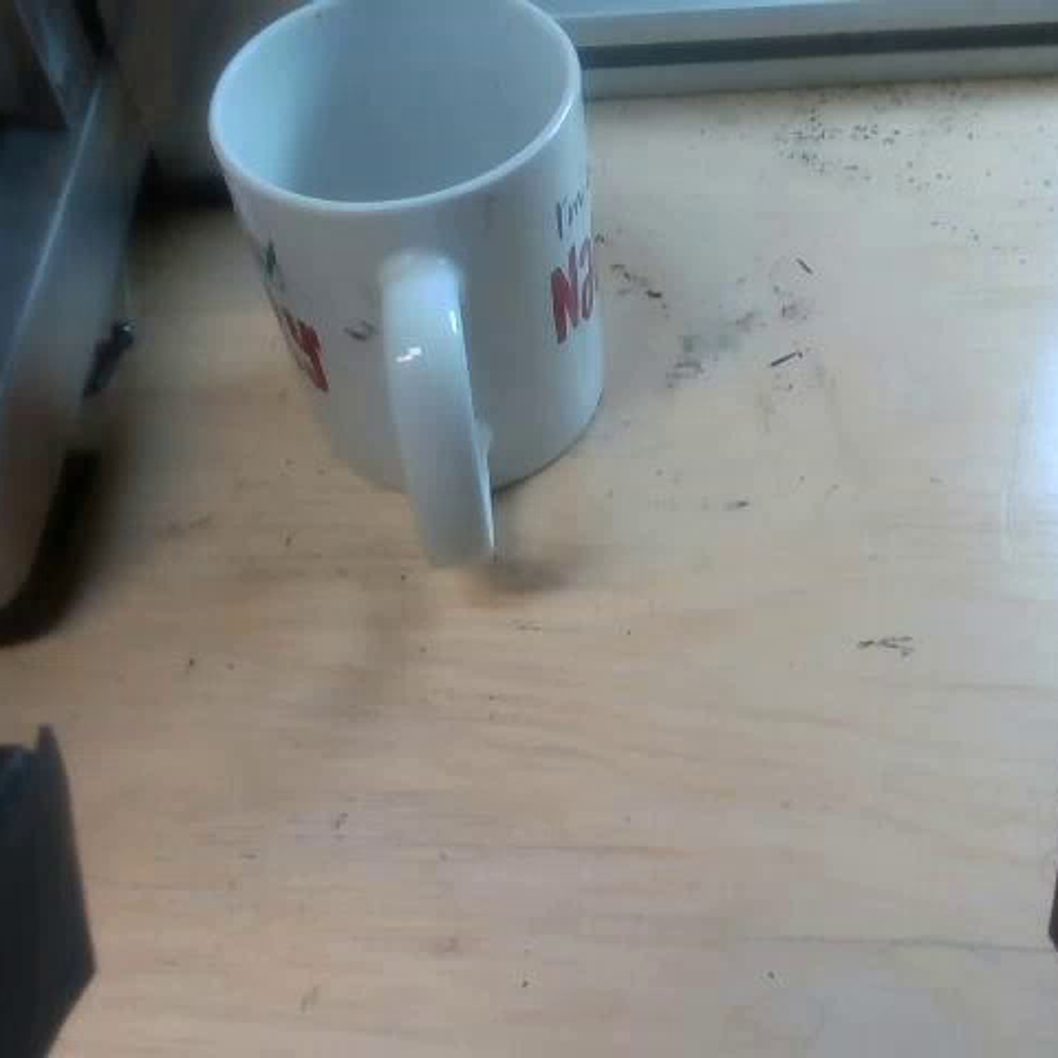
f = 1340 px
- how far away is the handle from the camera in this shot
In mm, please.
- Somewhere near 272mm.
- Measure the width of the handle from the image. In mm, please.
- I'd estimate 16mm.
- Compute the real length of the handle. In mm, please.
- Around 67mm, longest side.
